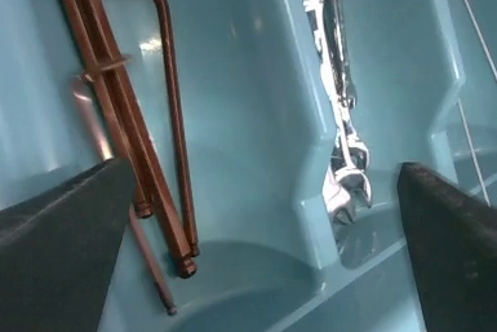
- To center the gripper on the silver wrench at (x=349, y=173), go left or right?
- Relative to my fingers, the silver wrench at (x=349, y=173) is on my right.
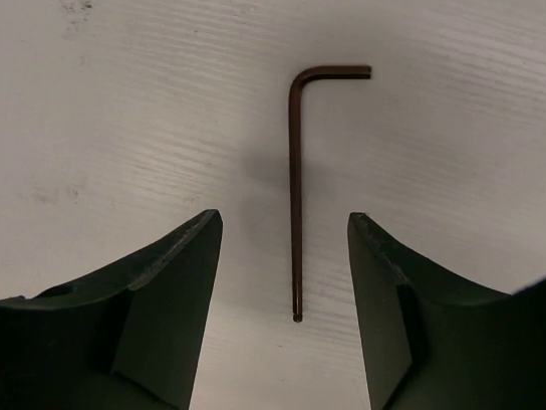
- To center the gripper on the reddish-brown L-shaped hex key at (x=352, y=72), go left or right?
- Relative to my fingers, the reddish-brown L-shaped hex key at (x=352, y=72) is on my right.
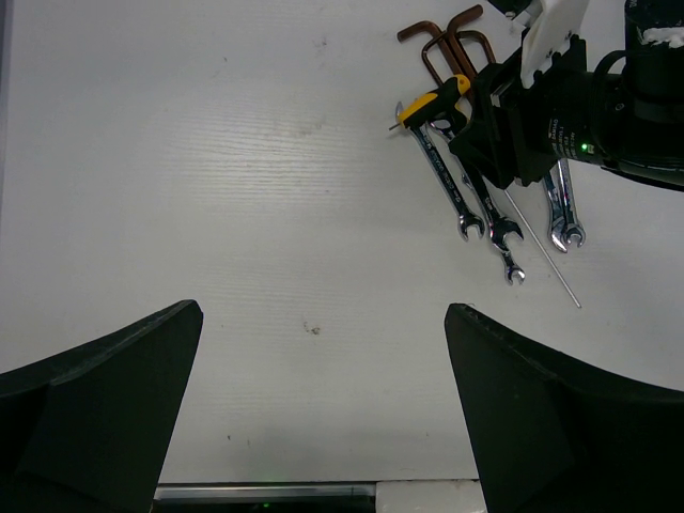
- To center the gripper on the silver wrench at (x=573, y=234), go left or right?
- Relative to my fingers, the silver wrench at (x=573, y=234) is on my right.
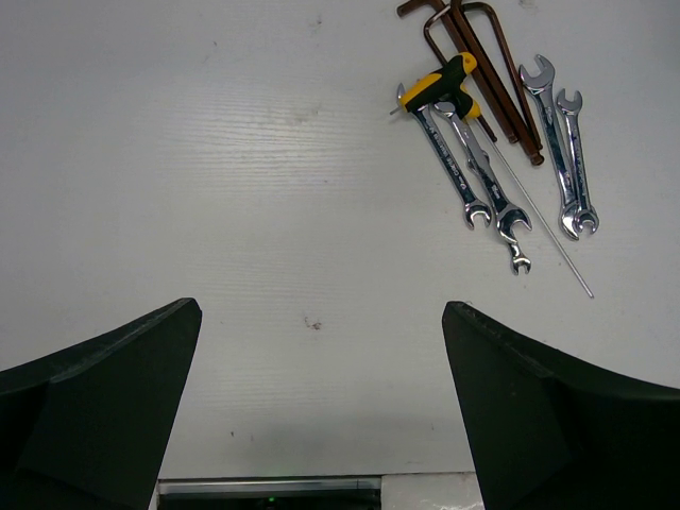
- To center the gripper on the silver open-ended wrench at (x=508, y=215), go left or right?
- Relative to my fingers, the silver open-ended wrench at (x=508, y=215) is on my right.
